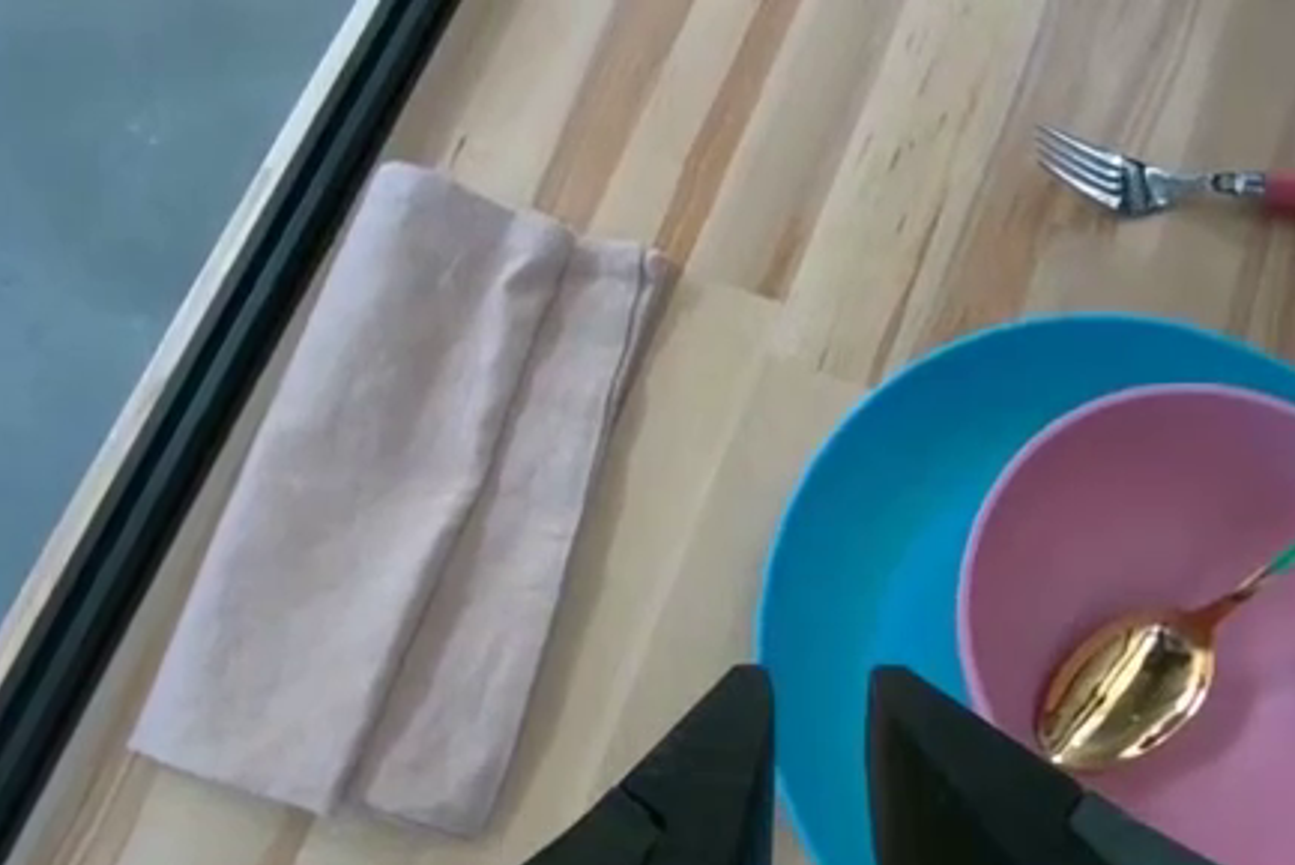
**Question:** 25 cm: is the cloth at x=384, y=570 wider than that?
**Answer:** No.

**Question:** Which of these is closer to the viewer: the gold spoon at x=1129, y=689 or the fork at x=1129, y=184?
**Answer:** That's the gold spoon.

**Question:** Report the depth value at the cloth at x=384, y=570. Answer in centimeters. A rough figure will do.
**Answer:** It's roughly 35 cm from the lens.

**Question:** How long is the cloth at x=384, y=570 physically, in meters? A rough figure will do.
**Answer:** It comes to about 0.23 m.

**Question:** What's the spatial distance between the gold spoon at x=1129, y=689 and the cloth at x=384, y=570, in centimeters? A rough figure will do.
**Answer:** About 26 cm.

